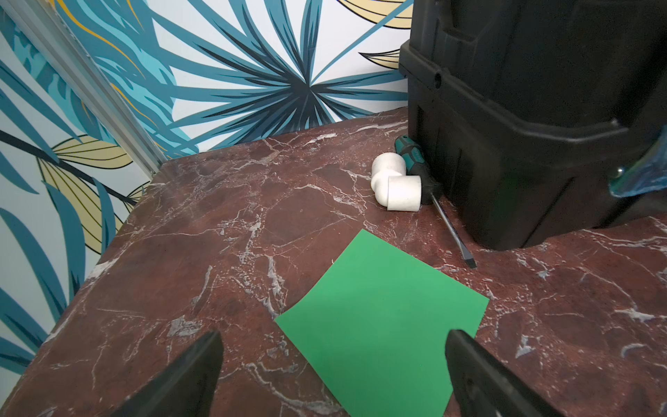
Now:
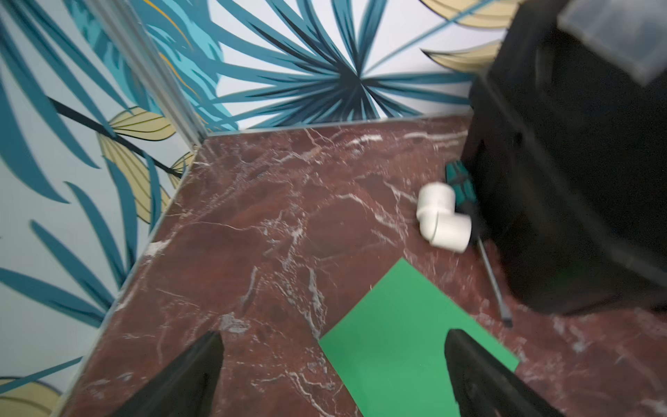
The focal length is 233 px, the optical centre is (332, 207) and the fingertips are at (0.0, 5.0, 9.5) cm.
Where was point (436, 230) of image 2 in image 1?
[388, 192]
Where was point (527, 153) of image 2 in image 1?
[446, 85]
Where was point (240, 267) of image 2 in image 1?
[194, 269]
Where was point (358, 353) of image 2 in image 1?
[322, 327]
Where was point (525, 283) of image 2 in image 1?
[479, 223]
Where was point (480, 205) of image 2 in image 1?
[428, 166]
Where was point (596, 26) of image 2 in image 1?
out of view
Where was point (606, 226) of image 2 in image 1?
[515, 116]
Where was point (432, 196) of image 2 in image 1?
[382, 163]
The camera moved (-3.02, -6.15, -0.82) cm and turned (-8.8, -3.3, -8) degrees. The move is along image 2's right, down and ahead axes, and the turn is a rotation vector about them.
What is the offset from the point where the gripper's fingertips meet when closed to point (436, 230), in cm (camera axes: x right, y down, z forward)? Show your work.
Same point in image 1: (388, 192)
Lens distortion: small
Without the rotation = (388, 192) rotated by (8.8, 3.3, 8) degrees = (408, 164)
Parallax in y = 164 - 230 = -66 px
Pixels from centre = 164 - 207 = -43 px
Depth = (focal length * move down - pixels from centre * move ahead) / parallax = (233 * (-6.15) - (-43) * (-0.82)) / (-66) = (-1432.95 - 35.26) / (-66) = -1468.21 / (-66) = 22.2 cm
Right of the camera = (x - centre x) * depth / focal length = (436 - 332) * 22.2 / 233 = 9.9 cm
Down from the camera = (y - centre y) * depth / focal length = (230 - 207) * 22.2 / 233 = 2.2 cm
From the fingertips = (right, down, depth) - fingertips = (9.9, 2.2, 22.2) - (0.0, 5.0, 9.5) = (9.9, -2.8, 12.7) cm
Is that point where the fingertips would close? no
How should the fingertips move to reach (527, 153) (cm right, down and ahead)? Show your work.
Same point in image 1: (446, 85)
Lens distortion: small
Without the rotation = (446, 85) rotated by (8.8, 3.3, 8) degrees = (496, 51)
Parallax in y = 51 - 153 = -102 px
Pixels from centre = 51 - 207 = -156 px
Depth = (focal length * move down - pixels from centre * move ahead) / parallax = (233 * (-6.15) - (-156) * (-0.82)) / (-102) = (-1432.95 - 127.92) / (-102) = -1560.87 / (-102) = 15.3 cm
Right of the camera ~ 12.8 cm
Down from the camera ~ -3.3 cm
From the fingertips = (right, down, depth) - fingertips = (12.8, -3.3, 15.3) - (0.0, 5.0, 9.5) = (12.8, -8.3, 5.8) cm
Is that point where the fingertips would close? no
